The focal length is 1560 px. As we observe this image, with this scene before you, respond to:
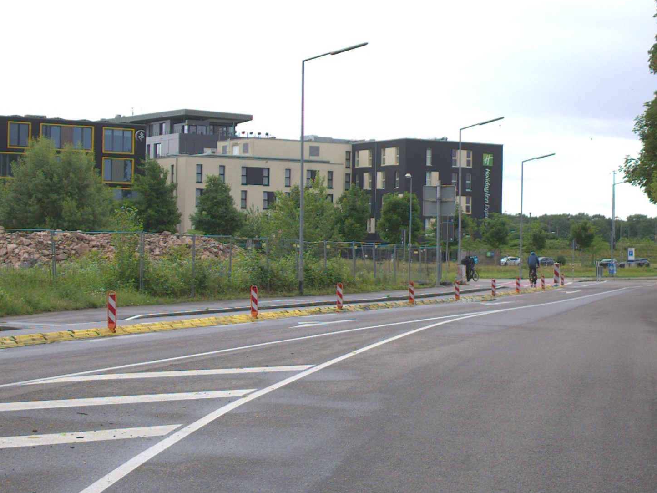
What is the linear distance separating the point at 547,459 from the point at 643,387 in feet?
23.2

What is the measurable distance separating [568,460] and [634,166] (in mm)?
42593

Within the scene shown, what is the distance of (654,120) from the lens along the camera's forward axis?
51.4m

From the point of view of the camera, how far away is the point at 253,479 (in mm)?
10301

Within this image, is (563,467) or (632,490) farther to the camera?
(563,467)

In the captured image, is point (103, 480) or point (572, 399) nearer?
point (103, 480)

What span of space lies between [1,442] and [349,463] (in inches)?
102

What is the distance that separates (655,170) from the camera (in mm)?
51482

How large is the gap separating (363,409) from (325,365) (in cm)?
523

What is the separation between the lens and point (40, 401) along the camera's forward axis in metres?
14.5

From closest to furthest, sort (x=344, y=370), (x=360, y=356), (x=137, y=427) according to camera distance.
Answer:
1. (x=137, y=427)
2. (x=344, y=370)
3. (x=360, y=356)

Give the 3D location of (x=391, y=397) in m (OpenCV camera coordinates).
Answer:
(0.65, 1.57, 16.30)

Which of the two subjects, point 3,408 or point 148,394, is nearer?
point 3,408

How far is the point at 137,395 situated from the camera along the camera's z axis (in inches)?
603

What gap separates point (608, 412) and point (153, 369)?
5709 millimetres

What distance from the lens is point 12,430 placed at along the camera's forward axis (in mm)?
12269

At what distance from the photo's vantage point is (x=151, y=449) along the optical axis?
11.6 metres

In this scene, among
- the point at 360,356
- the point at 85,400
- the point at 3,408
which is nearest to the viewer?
the point at 3,408

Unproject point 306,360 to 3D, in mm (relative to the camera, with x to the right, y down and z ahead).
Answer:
(-286, 1509, 20814)

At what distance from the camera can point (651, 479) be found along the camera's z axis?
10994 millimetres

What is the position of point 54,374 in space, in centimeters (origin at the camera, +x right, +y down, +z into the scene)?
(-308, 143, 1754)

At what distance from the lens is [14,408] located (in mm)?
13866

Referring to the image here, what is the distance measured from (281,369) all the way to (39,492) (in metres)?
9.87
